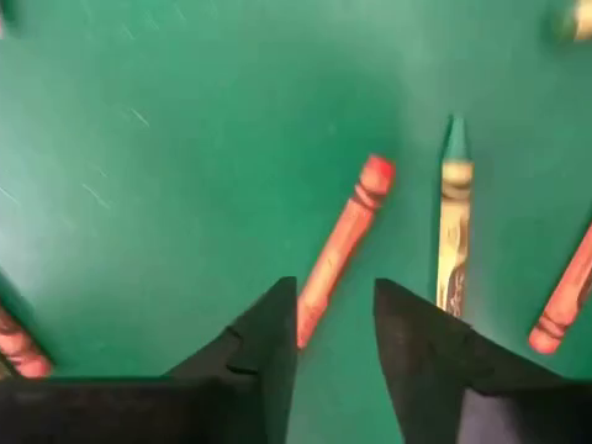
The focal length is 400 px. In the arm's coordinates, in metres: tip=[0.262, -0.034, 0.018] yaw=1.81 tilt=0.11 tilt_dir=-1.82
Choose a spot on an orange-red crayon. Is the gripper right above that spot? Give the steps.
Orange-red crayon: at (349, 228)
Going straight down, the gripper lands at: (338, 268)
Offset right in the image ~ 0.003 m
Offset up in the image ~ 0.013 m
Image right, in the arm's axes = (cos(yaw), sin(yaw)) = (cos(1.81), sin(1.81)) = (-0.237, 0.972)
Image up, in the arm's axes = (-sin(yaw), cos(yaw)) = (-0.972, -0.237)
Move = offset right * image right + offset up * image up = 0.003 * (-0.237, 0.972) + 0.013 * (-0.972, -0.237) = (-0.013, 0.000) m
New position = tip + move = (0.262, -0.034) + (-0.013, 0.000) = (0.249, -0.034) m
Length of the move = sqrt((-0.013)**2 + 0.000**2) = 0.013 m
Lined up (within 0.02 m)? 0.013 < 0.02, so yes
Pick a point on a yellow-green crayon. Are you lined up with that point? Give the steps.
Yellow-green crayon: at (454, 215)
Going straight down, the gripper lands at: (338, 268)
Offset right in the image ~ 0.034 m
Offset up in the image ~ 0.018 m
Image right, in the arm's axes = (cos(yaw), sin(yaw)) = (cos(1.81), sin(1.81)) = (-0.237, 0.972)
Image up, in the arm's axes = (-sin(yaw), cos(yaw)) = (-0.972, -0.237)
Move = offset right * image right + offset up * image up = 0.034 * (-0.237, 0.972) + 0.018 * (-0.972, -0.237) = (-0.026, 0.029) m
New position = tip + move = (0.262, -0.034) + (-0.026, 0.029) = (0.236, -0.005) m
Length of the move = sqrt((-0.026)**2 + 0.029**2) = 0.039 m
Lined up (within 0.02 m)? 0.039 >= 0.02, so no
